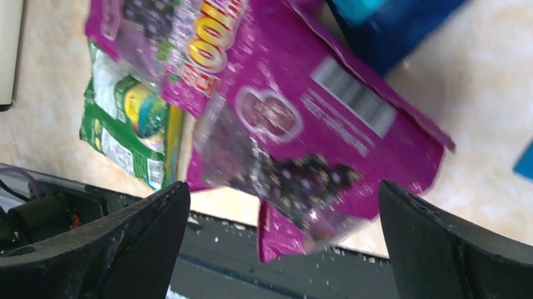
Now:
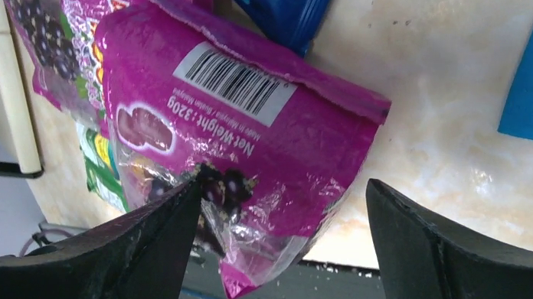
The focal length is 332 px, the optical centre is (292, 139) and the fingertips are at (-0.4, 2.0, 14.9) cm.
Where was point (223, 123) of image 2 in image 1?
[347, 127]
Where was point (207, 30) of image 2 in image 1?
[338, 50]
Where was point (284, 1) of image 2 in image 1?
[390, 39]
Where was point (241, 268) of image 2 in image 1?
[309, 238]
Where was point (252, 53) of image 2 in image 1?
[365, 74]
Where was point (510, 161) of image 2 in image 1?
[512, 194]
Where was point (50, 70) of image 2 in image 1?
[132, 25]
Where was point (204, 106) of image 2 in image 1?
[333, 109]
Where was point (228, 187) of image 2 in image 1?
[331, 177]
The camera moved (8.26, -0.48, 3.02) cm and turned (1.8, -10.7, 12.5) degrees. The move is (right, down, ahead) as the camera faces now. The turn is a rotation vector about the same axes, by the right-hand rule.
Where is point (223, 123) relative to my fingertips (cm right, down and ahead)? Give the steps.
Match in image 1: (347, 127)
Lens distortion: small
With the camera's turn undone = (347, 127) rotated by (-1.8, 10.7, -12.5) degrees = (410, 118)
Shift in x = 410 − 223 = 187 px
Pixels from centre = 410 − 292 = 118 px
Depth = (focal length × move right − pixels from centre × move ahead) / shift = (332 × 8.26 − 118 × 3.02) / 187 = (2742.32 − 356.36) / 187 = 2385.96 / 187 = 12.8 cm
Right of the camera = (x − centre x) × depth / focal length = (223 − 292) × 12.8 / 332 = -2.7 cm
Down from the camera = (y − centre y) × depth / focal length = (123 − 139) × 12.8 / 332 = -0.6 cm
From the fingertips = (right, down, depth) − fingertips = (-2.7, -0.6, 12.8) − (-0.4, 2.0, 14.9) = (-2.3, -2.6, -2.1) cm
Would the fingertips close on that exact spot? no
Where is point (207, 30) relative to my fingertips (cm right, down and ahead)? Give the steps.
Match in image 1: (338, 50)
Lens distortion: small
With the camera's turn undone = (338, 50) rotated by (-1.8, 10.7, -12.5) degrees = (382, 43)
Shift in x = 382 − 207 = 175 px
Pixels from centre = 382 − 292 = 90 px
Depth = (focal length × move right − pixels from centre × move ahead) / shift = (332 × 8.26 − 90 × 3.02) / 175 = (2742.32 − 271.8) / 175 = 2470.52 / 175 = 14.1 cm
Right of the camera = (x − centre x) × depth / focal length = (207 − 292) × 14.1 / 332 = -3.6 cm
Down from the camera = (y − centre y) × depth / focal length = (30 − 139) × 14.1 / 332 = -4.6 cm
From the fingertips = (right, down, depth) − fingertips = (-3.6, -4.6, 14.1) − (-0.4, 2.0, 14.9) = (-3.2, -6.6, -0.8) cm
Would the fingertips close on that exact spot? no
